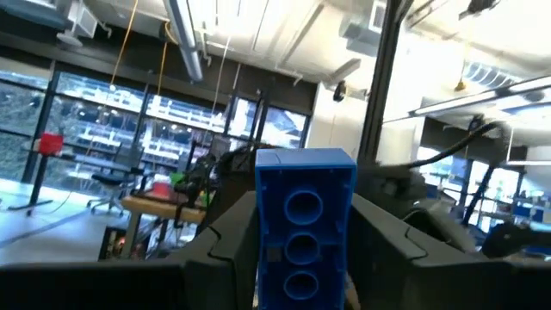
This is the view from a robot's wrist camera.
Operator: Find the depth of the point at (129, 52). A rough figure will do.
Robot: 15 feet
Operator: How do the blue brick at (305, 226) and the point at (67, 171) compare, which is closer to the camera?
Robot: the blue brick at (305, 226)
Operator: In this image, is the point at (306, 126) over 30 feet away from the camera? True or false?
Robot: false
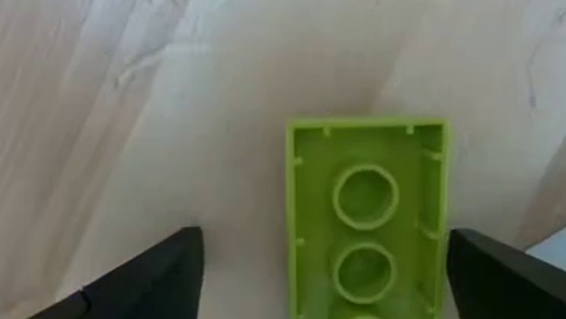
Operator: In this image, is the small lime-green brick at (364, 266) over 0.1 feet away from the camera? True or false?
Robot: true
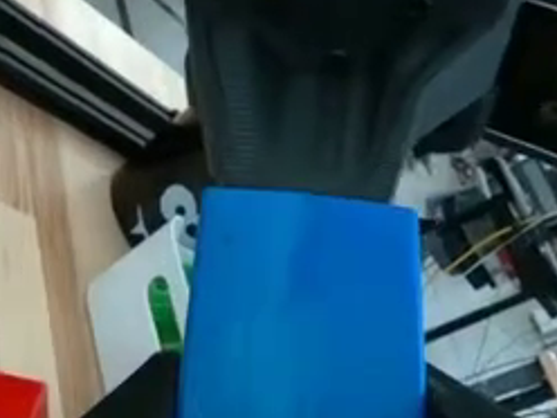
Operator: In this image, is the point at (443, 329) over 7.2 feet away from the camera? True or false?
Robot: true
